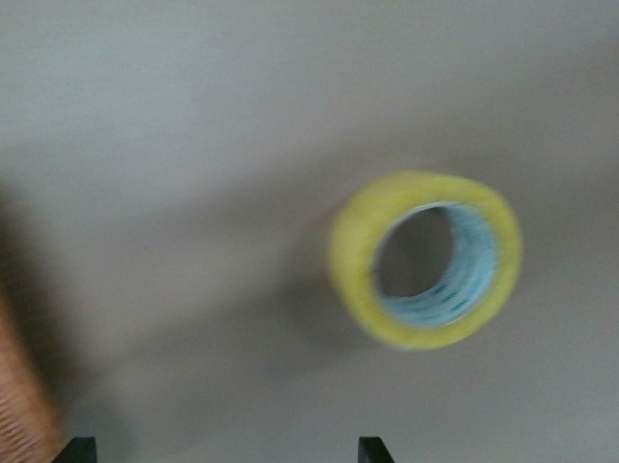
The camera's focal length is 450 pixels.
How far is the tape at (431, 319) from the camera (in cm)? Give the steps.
True size ≈ 11.8 cm
Opposite edges: (328, 260), (521, 260)
Apparent size = 521 − 328 = 193 px
Distance from the camera = focal length × true size / apparent size = 450 × 11.8 / 193 = 27.5 cm
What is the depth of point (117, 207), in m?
0.29
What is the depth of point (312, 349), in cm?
33.1
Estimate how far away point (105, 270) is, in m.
0.30
